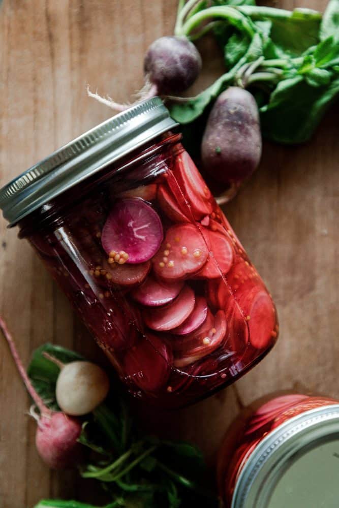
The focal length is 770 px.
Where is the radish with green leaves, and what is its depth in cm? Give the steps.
Location: (164, 70)
Endpoints: (110, 106), (196, 49)
Size in the image = sqrt((196 - 110)^2 + (106 - 49)^2) = 103 px
Real size: about 5.1 cm
Distance = focal length * real size / size in the image = 770 * 5.1 / 103 = 38.1 cm
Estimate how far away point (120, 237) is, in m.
0.33
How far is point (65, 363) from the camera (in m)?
0.40
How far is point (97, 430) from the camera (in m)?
0.40
